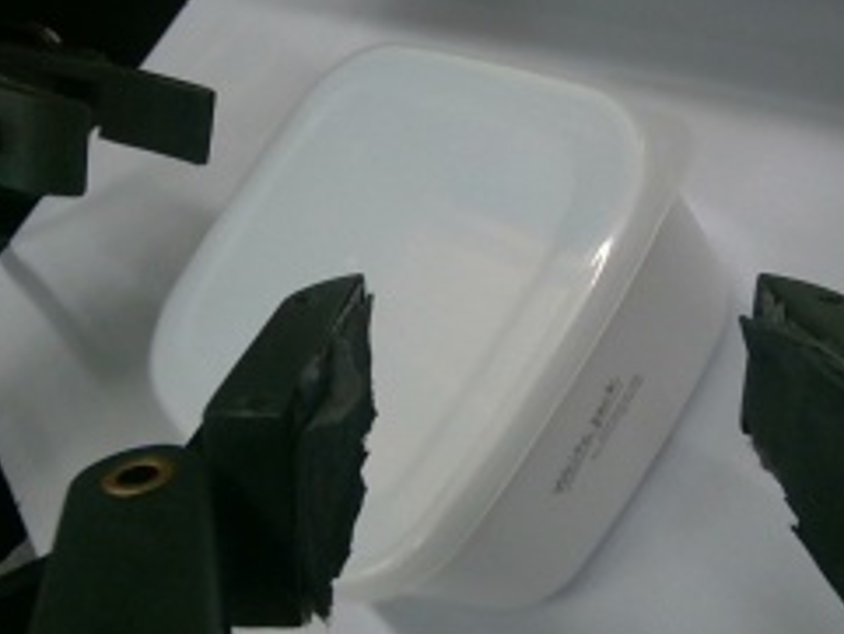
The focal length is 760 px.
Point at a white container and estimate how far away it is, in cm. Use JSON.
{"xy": [457, 176], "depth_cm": 16.5}
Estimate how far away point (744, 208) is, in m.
0.197
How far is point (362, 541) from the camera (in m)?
0.136
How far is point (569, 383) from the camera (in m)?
0.138
